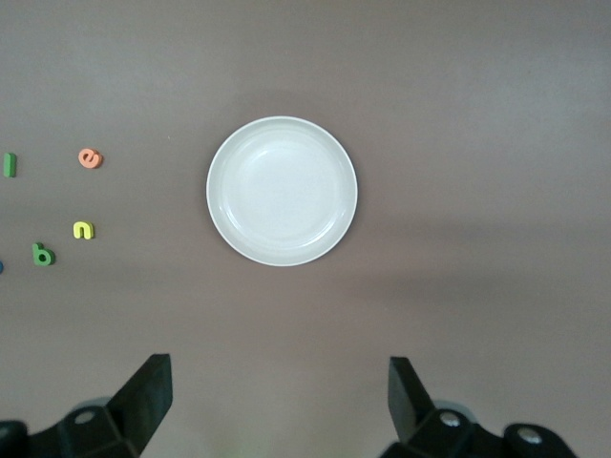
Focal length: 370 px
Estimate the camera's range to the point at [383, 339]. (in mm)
565mm
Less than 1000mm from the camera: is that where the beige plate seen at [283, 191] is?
yes
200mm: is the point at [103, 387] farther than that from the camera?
yes
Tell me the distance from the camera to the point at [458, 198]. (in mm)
514mm
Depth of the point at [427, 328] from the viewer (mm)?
561mm
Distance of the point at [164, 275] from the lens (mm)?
539mm
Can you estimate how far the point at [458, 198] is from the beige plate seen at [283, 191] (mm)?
245mm
